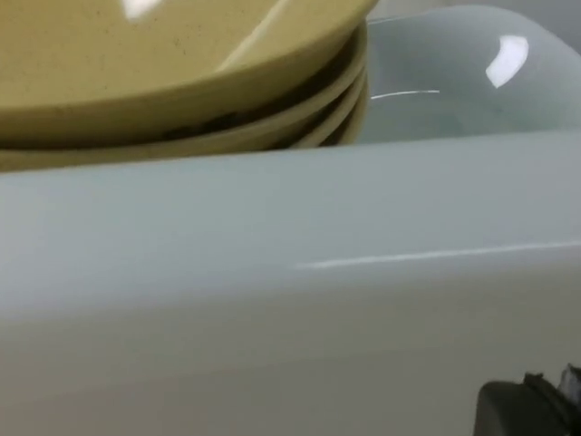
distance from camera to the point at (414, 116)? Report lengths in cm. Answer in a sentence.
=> Looking through the camera, the point at (414, 116) is about 37.4 cm away.
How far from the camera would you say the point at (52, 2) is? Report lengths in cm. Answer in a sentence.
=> The camera is separated from the point at (52, 2) by 32.6 cm.
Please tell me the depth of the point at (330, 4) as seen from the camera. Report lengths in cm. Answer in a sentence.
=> The z-distance from the camera to the point at (330, 4) is 26.3 cm.
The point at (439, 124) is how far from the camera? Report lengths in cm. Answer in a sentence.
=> The distance from the camera to the point at (439, 124) comes out to 37.1 cm.
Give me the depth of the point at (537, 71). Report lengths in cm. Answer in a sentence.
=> From the viewpoint of this photo, the point at (537, 71) is 36.7 cm away.
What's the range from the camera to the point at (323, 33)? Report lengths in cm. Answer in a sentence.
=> The camera is separated from the point at (323, 33) by 21.6 cm.
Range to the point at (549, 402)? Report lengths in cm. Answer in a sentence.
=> The photo places the point at (549, 402) at a depth of 10.9 cm.
